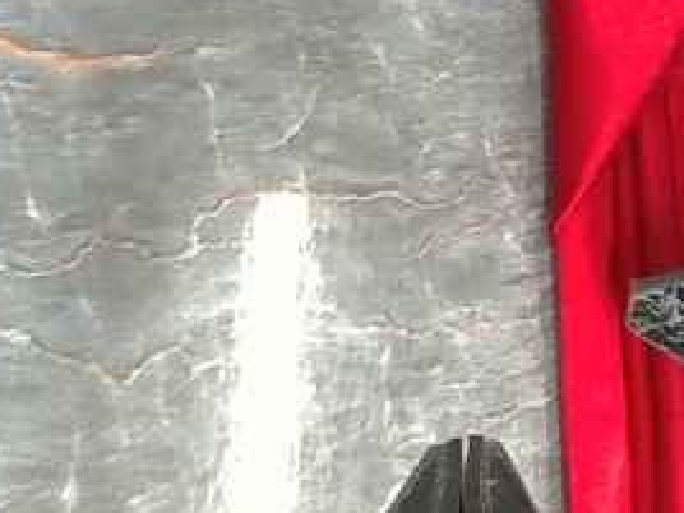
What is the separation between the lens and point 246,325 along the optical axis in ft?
0.761

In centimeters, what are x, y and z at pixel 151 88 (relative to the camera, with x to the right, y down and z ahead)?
(-3.9, -3.5, 21.9)

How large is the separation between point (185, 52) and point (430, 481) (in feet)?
0.415

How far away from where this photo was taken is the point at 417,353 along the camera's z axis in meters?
0.247

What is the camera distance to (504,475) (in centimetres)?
12.4

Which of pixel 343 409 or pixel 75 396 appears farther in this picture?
pixel 343 409

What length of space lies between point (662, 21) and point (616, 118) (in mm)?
26

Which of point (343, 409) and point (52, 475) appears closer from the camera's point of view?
point (52, 475)

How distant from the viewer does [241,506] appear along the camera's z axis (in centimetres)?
23.7

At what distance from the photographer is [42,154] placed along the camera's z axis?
21.3 centimetres

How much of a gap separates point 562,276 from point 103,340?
0.112 meters

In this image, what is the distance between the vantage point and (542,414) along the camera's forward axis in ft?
0.859

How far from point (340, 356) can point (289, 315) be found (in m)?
0.016

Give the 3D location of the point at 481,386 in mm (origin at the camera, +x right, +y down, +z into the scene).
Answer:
(36, 34, 255)

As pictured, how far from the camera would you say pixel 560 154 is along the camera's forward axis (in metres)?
0.246

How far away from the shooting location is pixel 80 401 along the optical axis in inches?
8.72

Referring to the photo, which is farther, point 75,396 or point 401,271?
point 401,271

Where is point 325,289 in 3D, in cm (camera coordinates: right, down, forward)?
(-0.3, 0.8, 23.7)

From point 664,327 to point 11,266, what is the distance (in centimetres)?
14.1

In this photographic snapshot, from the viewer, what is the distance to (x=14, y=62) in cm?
20.9

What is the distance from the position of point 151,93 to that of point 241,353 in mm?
60
